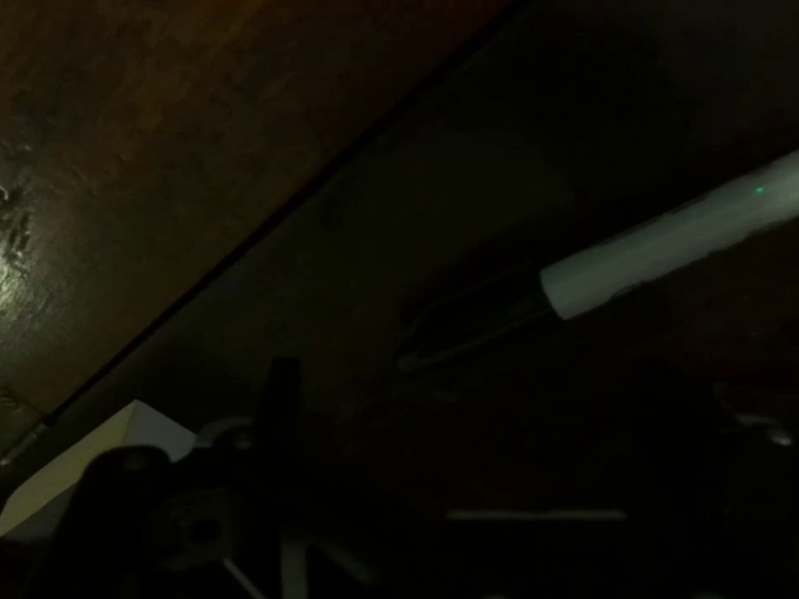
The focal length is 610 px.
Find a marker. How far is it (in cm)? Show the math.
Position in the image: (709, 220)
Edge pixels: (635, 227), (656, 278)
Size in pixels = sqrt((656 - 635)**2 + (278 - 227)**2) = 55 px
Physical size ~ 1.4 cm
Depth = focal length * physical size / size in pixels = 610 * 1.4 / 55 = 15.5 cm
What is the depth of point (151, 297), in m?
0.203
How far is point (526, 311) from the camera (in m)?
0.168
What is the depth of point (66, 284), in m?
0.205
